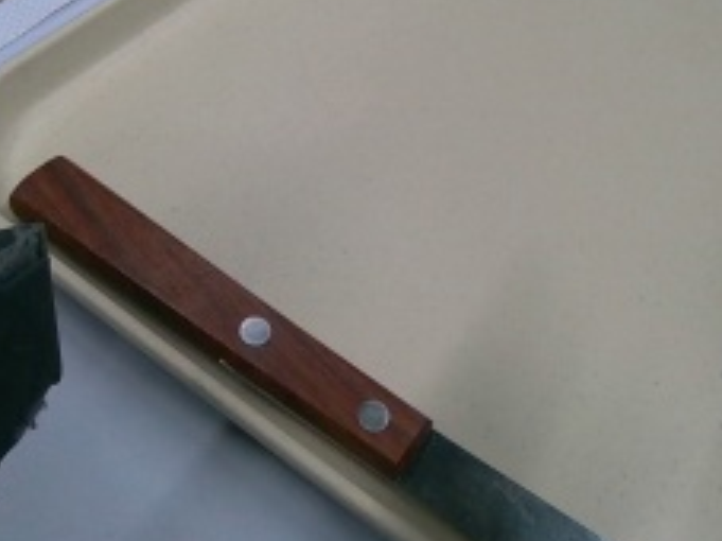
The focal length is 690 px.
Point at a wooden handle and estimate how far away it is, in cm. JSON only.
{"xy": [109, 237], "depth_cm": 14.3}
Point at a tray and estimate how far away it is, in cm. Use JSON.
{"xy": [570, 46], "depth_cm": 21.4}
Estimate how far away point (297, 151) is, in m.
0.175
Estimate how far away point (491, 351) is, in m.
0.149
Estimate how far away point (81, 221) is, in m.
0.144
